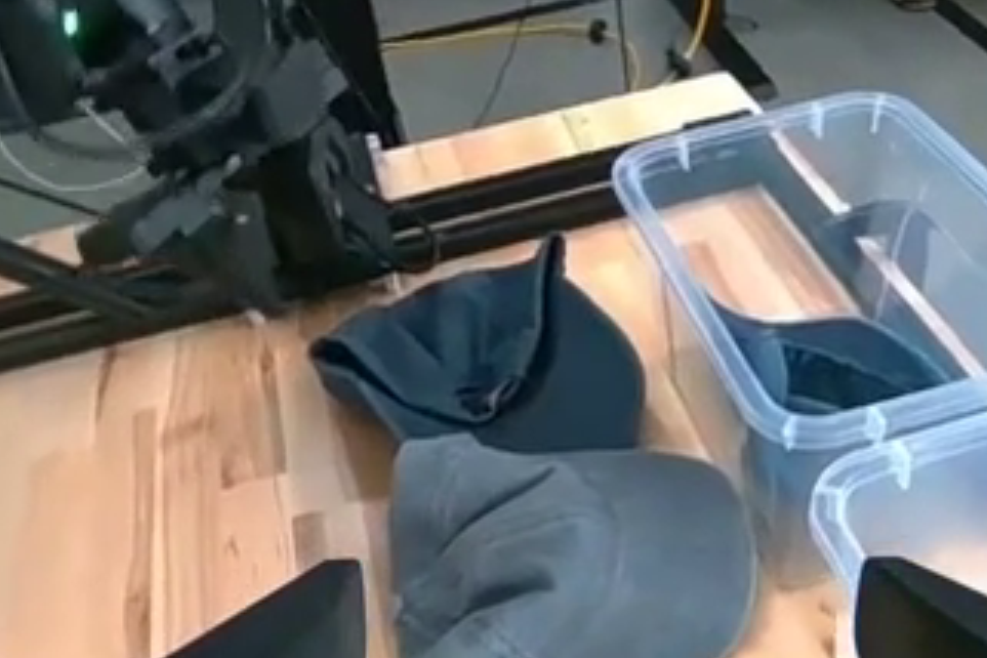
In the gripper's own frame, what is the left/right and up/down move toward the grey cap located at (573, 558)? right 0.8 cm, down 18.2 cm
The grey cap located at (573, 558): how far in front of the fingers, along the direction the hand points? 34.7 cm
